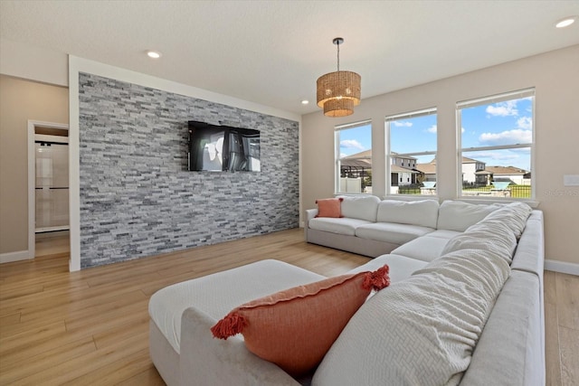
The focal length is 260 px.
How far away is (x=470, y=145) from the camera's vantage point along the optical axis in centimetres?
379

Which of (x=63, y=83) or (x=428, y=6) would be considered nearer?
(x=428, y=6)

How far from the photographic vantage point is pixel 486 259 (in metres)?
0.96

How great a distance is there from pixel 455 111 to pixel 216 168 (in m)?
3.87

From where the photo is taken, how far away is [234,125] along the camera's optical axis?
15.7 feet

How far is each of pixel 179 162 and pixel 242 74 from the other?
167 centimetres

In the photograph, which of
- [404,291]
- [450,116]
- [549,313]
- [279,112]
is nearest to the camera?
[404,291]

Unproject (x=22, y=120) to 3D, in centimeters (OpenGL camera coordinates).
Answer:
(-389, 105, -373)

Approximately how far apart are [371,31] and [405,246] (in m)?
2.25

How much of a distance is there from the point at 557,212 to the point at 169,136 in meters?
5.30

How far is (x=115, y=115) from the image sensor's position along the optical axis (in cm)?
348

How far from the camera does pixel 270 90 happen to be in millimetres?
4445

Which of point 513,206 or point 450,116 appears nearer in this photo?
point 513,206

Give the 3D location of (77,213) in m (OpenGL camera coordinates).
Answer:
(-2.66, -0.26, -3.21)

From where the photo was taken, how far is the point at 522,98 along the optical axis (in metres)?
3.37

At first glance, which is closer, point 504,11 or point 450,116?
point 504,11

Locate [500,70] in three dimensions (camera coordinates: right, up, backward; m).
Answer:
(2.84, 1.65, -3.45)

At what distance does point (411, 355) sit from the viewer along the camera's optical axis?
0.53m

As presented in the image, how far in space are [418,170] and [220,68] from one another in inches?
139

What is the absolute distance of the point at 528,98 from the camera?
3336mm

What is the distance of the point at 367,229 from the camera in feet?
12.2

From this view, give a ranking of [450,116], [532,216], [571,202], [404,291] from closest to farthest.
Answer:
[404,291] → [532,216] → [571,202] → [450,116]

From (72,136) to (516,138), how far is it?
18.8 feet
